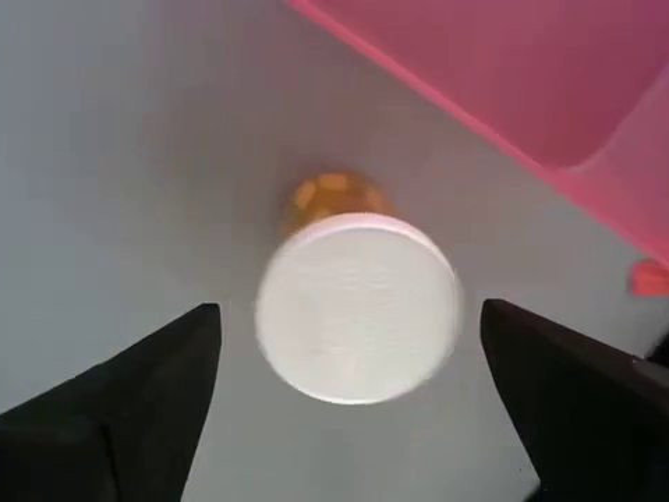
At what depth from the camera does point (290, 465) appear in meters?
0.192

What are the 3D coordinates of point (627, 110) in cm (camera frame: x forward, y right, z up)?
(14.0, 8.9, 4.3)

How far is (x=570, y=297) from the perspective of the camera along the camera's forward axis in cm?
16.5

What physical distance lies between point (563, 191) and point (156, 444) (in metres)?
0.138

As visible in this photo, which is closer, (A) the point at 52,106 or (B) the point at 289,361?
(B) the point at 289,361

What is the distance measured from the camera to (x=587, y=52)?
5.28 inches

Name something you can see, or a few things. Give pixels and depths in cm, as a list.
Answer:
- white round cap [358, 306]: 9.3 cm

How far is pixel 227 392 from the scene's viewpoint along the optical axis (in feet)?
0.582

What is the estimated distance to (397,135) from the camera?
142mm

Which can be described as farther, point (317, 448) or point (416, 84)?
point (317, 448)

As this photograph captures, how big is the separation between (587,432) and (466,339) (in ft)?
0.316

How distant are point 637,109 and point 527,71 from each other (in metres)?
0.036

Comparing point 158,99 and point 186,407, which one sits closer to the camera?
point 186,407

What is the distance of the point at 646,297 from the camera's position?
0.543 ft

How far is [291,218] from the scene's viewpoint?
0.484 ft

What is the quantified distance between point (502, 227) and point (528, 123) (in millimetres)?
34

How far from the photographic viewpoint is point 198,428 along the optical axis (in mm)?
90

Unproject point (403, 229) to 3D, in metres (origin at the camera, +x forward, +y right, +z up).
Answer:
(0.087, 0.013, 0.004)
